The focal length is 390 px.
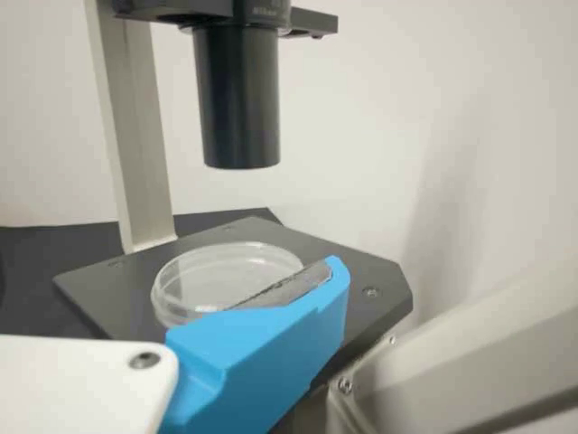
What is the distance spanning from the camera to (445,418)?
13.8cm

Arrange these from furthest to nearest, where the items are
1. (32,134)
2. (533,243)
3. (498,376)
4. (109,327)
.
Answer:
(32,134), (533,243), (109,327), (498,376)

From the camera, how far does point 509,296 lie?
0.410 ft

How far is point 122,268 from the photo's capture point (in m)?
0.275

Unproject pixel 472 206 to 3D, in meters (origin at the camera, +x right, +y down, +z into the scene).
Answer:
(0.160, -0.010, 0.338)

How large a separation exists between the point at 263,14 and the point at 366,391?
0.177 meters

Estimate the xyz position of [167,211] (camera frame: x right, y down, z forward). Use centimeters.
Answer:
(-10.2, -0.6, 34.2)

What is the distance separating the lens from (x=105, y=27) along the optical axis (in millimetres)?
284

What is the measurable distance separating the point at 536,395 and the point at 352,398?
75 mm

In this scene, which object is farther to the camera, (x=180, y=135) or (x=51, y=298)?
(x=180, y=135)

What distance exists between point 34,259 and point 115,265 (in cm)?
54.8

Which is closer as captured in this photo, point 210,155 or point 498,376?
point 498,376

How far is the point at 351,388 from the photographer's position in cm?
17.4

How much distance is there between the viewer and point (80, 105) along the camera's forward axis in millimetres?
818

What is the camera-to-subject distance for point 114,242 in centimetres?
76.3

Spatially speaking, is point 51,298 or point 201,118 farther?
point 51,298

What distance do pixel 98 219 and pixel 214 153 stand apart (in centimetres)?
78.4

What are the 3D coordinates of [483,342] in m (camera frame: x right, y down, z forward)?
(0.063, 0.040, 0.127)

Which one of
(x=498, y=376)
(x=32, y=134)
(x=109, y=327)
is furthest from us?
(x=32, y=134)

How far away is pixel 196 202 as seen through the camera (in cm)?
92.1

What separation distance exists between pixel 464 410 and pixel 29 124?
93.6cm

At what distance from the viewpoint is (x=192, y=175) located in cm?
89.9

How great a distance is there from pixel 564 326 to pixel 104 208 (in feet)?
3.038
